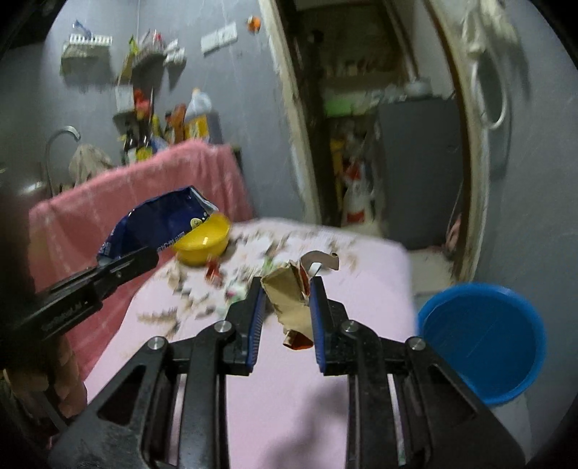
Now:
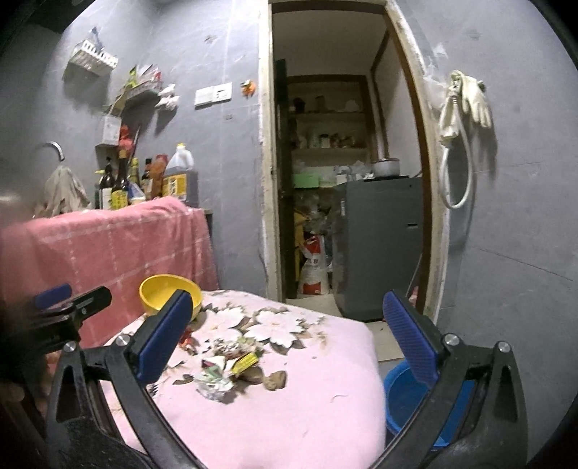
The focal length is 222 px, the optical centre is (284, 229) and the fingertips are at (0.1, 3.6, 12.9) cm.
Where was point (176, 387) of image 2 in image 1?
[197, 323]
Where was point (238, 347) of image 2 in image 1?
[263, 272]
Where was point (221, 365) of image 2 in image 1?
[244, 293]
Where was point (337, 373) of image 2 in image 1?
[365, 297]
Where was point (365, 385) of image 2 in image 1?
[392, 308]
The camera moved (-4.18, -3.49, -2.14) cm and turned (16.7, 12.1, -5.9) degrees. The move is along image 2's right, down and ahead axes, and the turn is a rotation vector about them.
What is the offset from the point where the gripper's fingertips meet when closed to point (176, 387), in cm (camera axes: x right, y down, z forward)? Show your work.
In image 1: (197, 323)
Lens distortion: too large to triangulate
Estimated depth ≈ 22.6 cm
Right of the camera ≈ -15.2 cm
Down from the camera ≈ 22.4 cm
From the fingertips = (right, down, depth) - fingertips = (-15.2, 22.4, 22.6) - (0.1, 3.6, 12.9) = (-15.3, 18.8, 9.7) cm
If I closed now, would that point be between the fingertips? no
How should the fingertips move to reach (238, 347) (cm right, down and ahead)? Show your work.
In image 1: (263, 272)
Lens distortion: too large to triangulate
Estimated depth ≈ 32.3 cm
Right of the camera ≈ -7.6 cm
Down from the camera ≈ 19.5 cm
From the fingertips = (right, down, depth) - fingertips = (-7.6, 19.5, 32.3) - (0.1, 3.6, 12.9) = (-7.7, 15.9, 19.4) cm
If I closed now, would that point be between the fingertips? no
